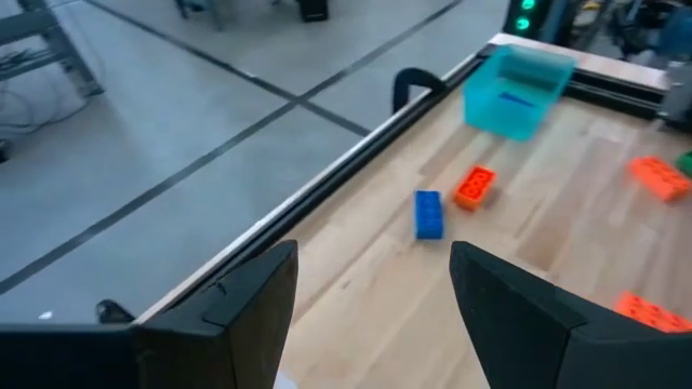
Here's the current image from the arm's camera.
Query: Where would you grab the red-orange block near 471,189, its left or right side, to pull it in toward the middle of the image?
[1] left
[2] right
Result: 1
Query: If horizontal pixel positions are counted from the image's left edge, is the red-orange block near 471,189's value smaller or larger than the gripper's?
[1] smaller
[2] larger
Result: 2
